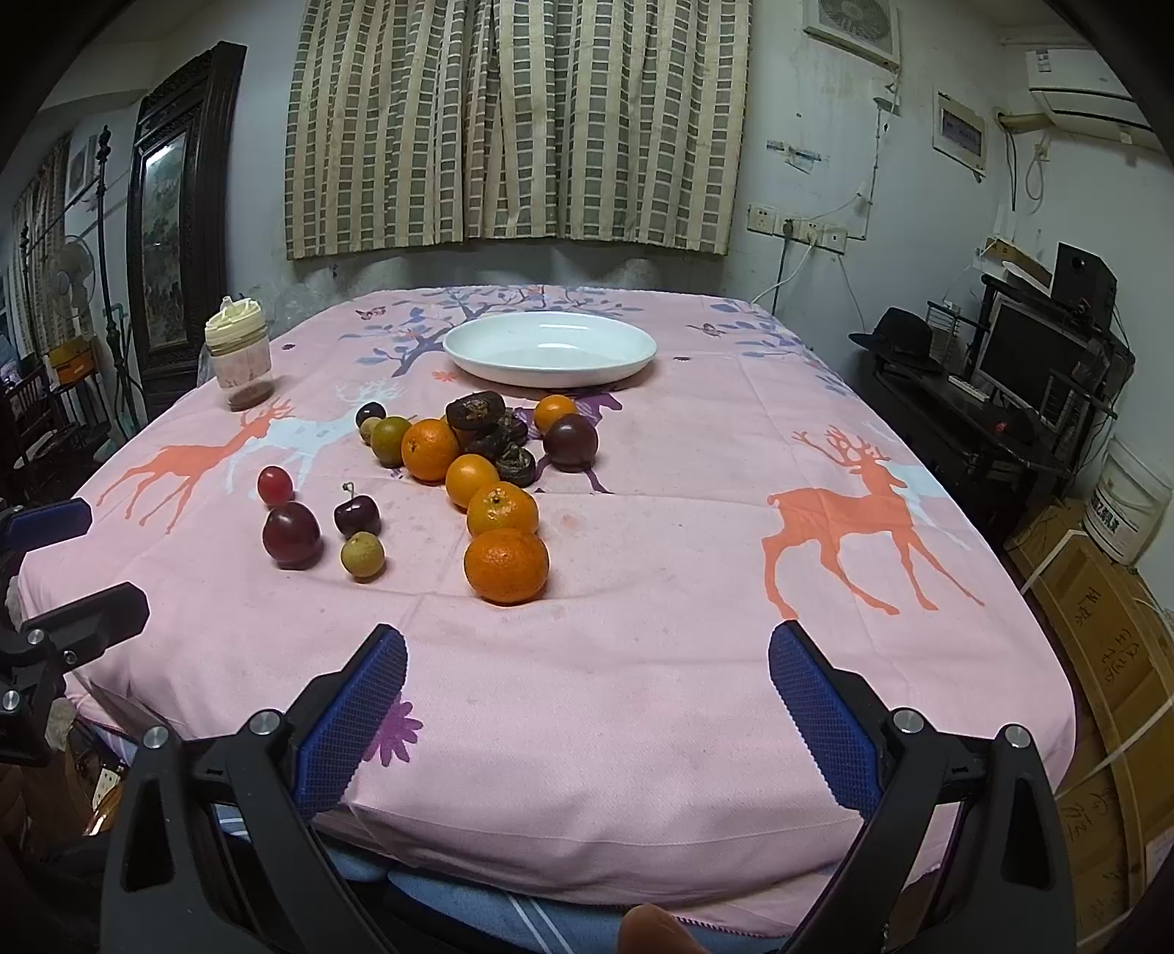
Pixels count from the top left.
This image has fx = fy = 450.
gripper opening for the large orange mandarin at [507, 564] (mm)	43
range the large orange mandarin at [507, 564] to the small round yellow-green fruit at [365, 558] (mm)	87
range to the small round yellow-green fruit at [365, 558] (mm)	230
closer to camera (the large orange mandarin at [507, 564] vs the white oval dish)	large orange mandarin
